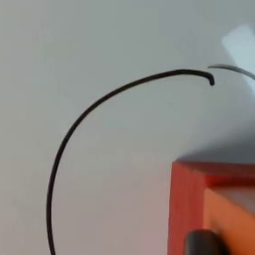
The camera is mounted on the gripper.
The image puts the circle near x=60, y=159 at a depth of 19.0 centimetres.
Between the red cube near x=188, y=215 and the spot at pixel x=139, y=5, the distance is 8.1 centimetres.
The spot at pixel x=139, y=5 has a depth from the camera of 19.4 centimetres.
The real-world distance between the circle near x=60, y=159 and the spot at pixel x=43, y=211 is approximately 1.9 centimetres.
